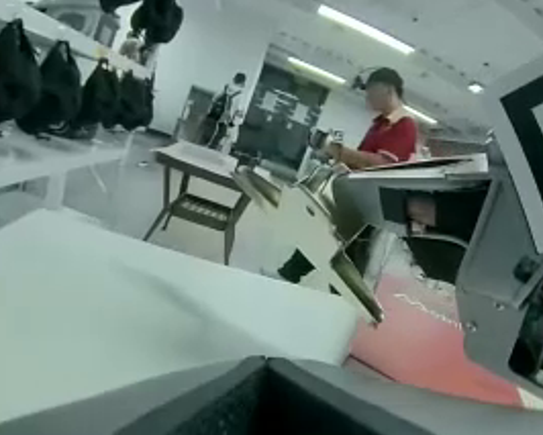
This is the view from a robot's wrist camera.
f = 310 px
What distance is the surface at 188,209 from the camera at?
About 192.8 cm.
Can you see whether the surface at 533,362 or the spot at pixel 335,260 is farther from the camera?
The spot at pixel 335,260.
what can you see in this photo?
there's a person in a cap, a small table, black bags hanging on the left, a white tabletop and some metal machine parts.
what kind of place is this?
it's an indoor workspace with white walls and long ceiling lights, maybe a lab or workshop.
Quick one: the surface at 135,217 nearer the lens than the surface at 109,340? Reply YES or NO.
NO.
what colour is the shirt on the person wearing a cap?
red
